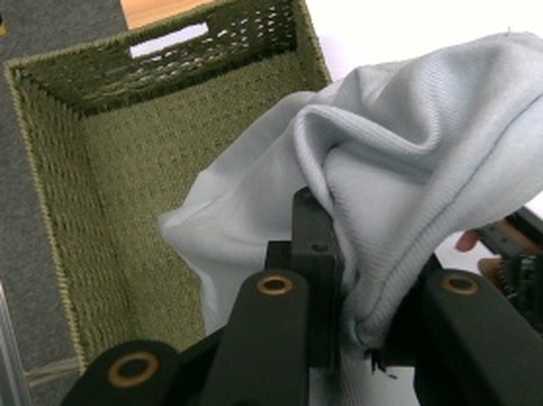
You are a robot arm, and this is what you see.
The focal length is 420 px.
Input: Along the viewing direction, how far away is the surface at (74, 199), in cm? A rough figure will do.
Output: 41 cm
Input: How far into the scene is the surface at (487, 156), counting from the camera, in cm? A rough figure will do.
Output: 8 cm
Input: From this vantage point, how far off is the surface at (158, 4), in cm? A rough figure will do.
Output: 50 cm
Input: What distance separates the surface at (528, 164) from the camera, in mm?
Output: 81 mm
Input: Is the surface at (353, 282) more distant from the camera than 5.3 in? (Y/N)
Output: N
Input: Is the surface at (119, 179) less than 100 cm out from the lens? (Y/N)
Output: Y
